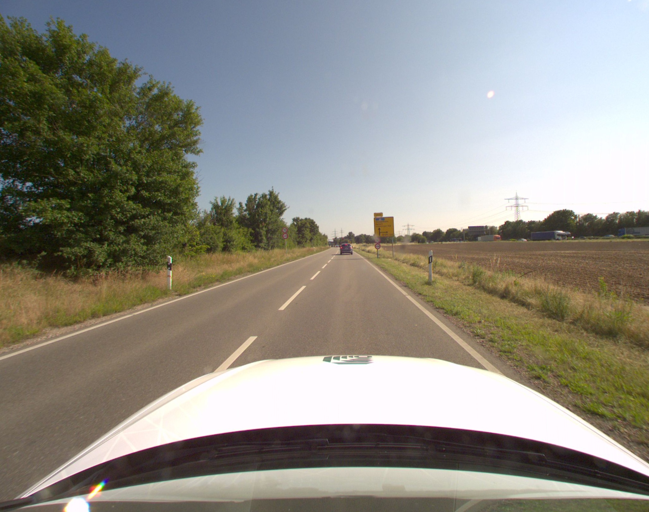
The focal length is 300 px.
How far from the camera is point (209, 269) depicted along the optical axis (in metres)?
15.7

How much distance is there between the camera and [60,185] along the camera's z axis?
11.8 metres

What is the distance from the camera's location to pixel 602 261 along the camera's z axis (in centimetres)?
1712

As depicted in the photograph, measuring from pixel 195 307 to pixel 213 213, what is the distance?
64.6ft

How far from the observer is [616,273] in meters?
12.7

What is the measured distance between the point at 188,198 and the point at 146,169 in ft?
6.65

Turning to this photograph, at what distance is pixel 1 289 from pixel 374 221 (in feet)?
88.2

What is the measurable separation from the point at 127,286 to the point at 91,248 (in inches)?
111

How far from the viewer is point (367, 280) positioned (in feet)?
39.9

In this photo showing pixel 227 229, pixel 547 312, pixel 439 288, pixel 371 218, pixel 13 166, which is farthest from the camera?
pixel 371 218

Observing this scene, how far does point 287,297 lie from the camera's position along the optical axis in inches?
348

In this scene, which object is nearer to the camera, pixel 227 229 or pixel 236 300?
pixel 236 300

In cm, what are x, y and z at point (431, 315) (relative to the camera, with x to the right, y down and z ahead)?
(221, 119, 611)

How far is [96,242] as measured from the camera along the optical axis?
1108 centimetres

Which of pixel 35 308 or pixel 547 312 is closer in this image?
pixel 547 312

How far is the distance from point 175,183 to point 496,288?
12.0 metres

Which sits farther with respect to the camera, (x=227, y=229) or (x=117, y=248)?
(x=227, y=229)

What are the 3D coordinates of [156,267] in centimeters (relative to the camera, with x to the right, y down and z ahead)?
(-646, 43, 1218)

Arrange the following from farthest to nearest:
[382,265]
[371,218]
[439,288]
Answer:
[371,218]
[382,265]
[439,288]

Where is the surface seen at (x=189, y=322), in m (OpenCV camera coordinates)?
(-2.64, 1.29, 6.23)

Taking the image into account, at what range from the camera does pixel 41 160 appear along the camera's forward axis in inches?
405

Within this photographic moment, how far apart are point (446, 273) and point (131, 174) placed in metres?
12.9

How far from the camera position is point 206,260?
18.3 m
